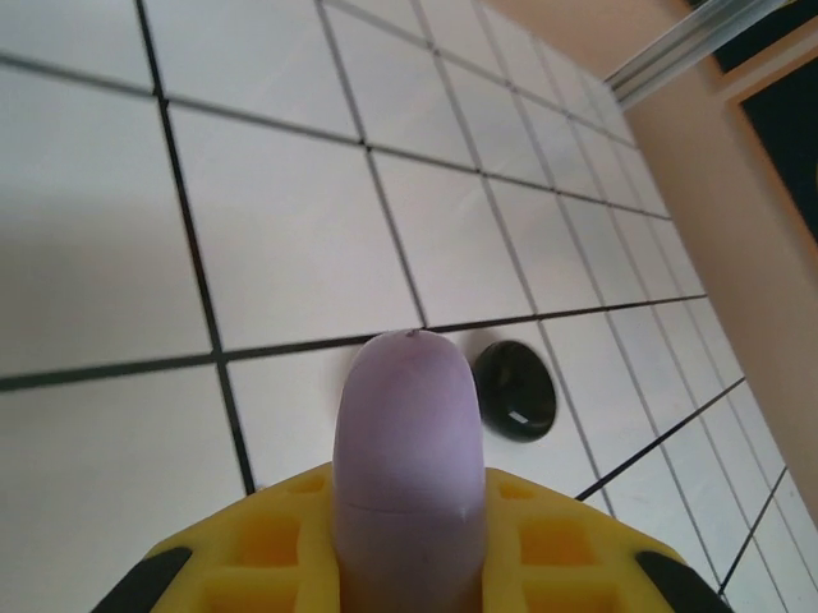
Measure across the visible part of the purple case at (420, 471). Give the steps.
Actual size ≈ 2.0 cm
Edge pixels: (332, 471), (485, 471)
Size in the image = 485 − 332 = 153 px
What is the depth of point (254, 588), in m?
0.057
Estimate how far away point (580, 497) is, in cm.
26.4
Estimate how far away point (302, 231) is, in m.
0.205
